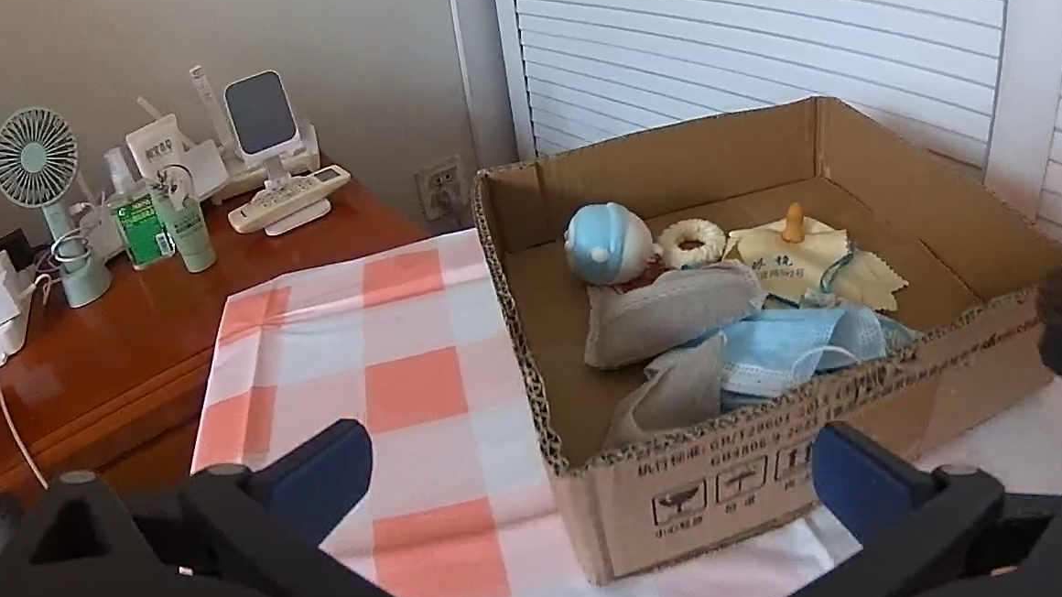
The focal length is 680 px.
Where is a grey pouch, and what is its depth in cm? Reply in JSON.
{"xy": [633, 326], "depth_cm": 32.1}
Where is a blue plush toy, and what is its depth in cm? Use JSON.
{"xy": [607, 243], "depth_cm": 36.6}
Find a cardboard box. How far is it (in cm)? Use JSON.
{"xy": [653, 504], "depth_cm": 22.5}
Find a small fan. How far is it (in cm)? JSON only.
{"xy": [32, 160], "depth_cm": 50.8}
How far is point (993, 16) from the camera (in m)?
0.445
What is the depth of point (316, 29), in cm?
84.6
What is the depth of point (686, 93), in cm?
76.7
